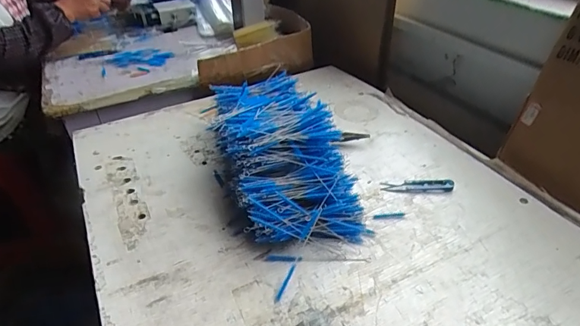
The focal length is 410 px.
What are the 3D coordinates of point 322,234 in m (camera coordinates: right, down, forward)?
(0.042, 0.091, 0.528)

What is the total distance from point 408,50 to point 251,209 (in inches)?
23.46

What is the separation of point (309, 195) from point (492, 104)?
46.5cm

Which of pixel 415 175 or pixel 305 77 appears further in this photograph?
pixel 305 77

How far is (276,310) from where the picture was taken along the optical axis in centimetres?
45.6

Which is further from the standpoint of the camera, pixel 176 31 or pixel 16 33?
pixel 176 31

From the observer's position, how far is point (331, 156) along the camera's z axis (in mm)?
580

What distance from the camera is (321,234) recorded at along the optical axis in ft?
1.73

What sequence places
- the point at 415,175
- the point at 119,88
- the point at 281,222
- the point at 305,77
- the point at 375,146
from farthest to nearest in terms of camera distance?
the point at 305,77, the point at 119,88, the point at 375,146, the point at 415,175, the point at 281,222

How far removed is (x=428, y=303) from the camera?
459 millimetres

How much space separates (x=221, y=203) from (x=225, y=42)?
0.60 metres

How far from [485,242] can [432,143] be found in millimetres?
234

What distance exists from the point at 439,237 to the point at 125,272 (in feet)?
1.32

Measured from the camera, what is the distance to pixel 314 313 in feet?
1.49

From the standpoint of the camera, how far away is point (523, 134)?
2.148 feet

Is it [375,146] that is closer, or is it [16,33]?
[375,146]

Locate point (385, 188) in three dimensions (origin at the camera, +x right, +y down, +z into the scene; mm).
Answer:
(144, 39, 621)

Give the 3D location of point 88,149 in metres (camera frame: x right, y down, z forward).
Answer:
(-0.370, -0.025, 0.760)

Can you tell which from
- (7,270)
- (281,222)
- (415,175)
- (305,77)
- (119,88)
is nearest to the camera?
(281,222)

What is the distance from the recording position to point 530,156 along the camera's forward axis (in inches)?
25.31

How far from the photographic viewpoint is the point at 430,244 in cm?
52.9

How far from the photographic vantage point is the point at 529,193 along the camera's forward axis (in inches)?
23.76

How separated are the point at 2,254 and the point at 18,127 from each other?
0.46 metres
